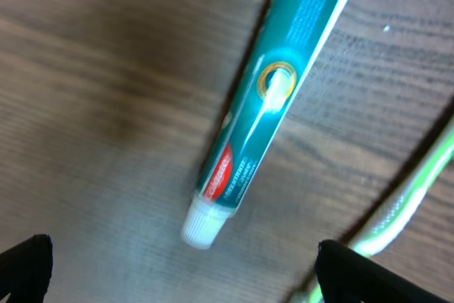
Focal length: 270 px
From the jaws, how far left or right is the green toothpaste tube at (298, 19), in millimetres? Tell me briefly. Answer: Taken left-right from the claw, the green toothpaste tube at (298, 19) is located 42 millimetres right.
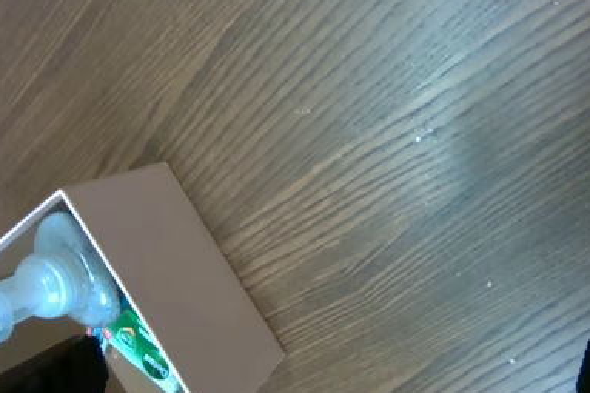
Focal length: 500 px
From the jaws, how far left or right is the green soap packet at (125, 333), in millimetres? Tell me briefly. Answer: Taken left-right from the claw, the green soap packet at (125, 333) is located 180 millimetres left.
